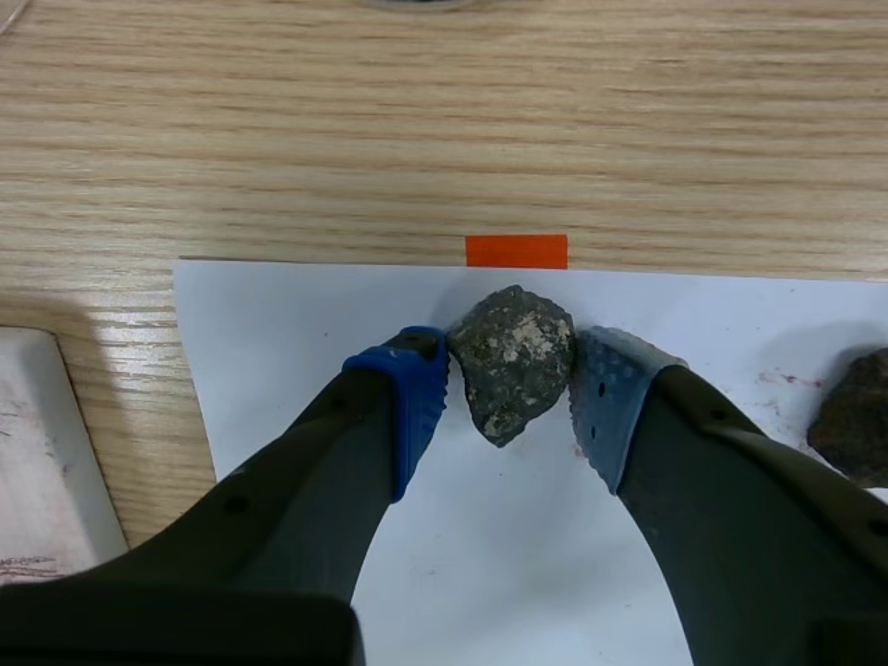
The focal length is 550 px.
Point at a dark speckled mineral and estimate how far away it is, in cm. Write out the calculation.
Position in the image: (509, 346)
Edge pixels: (466, 395), (566, 312)
Size in pixels = √((566 − 466)² + (395 − 312)²) = 130 px
True size ≈ 3.0 cm
Distance = focal length × true size / size in pixels = 550 × 3.0 / 130 = 12.7 cm
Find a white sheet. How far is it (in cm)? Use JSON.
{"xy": [507, 561], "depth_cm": 14.8}
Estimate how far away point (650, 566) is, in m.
0.146
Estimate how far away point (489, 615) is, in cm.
15.8
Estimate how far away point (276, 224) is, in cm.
11.1
